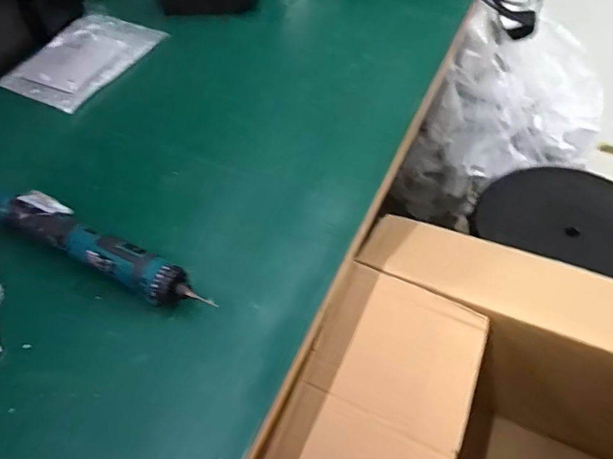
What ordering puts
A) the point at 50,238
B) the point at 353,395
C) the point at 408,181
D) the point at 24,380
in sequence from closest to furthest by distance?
the point at 24,380 → the point at 50,238 → the point at 353,395 → the point at 408,181

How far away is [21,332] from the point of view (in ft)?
1.409

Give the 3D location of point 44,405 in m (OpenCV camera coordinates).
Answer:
(-0.237, 0.159, 0.410)

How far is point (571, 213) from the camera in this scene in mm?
843

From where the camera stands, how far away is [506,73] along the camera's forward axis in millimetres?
997

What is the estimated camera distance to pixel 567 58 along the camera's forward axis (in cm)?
101.3

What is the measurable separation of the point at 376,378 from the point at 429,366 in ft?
0.206

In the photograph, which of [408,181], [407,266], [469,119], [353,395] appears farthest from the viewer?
[408,181]

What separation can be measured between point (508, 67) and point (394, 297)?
664mm

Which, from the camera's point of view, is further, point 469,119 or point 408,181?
point 408,181

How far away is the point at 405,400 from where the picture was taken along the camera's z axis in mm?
528

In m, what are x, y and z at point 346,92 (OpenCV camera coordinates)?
(0.049, -0.175, 0.618)

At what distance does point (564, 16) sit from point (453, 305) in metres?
2.326

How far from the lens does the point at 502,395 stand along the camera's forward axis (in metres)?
0.727

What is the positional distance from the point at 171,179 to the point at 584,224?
2.232 feet

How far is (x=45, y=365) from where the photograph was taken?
421 millimetres

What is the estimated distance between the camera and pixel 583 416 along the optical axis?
67.4 centimetres

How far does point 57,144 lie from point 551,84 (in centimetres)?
95.8

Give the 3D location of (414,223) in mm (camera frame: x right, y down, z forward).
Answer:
(157, -9, 730)

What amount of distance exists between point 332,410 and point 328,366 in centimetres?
4.6

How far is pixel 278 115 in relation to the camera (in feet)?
1.941

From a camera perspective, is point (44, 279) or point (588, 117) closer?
point (44, 279)

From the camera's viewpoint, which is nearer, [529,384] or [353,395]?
[353,395]
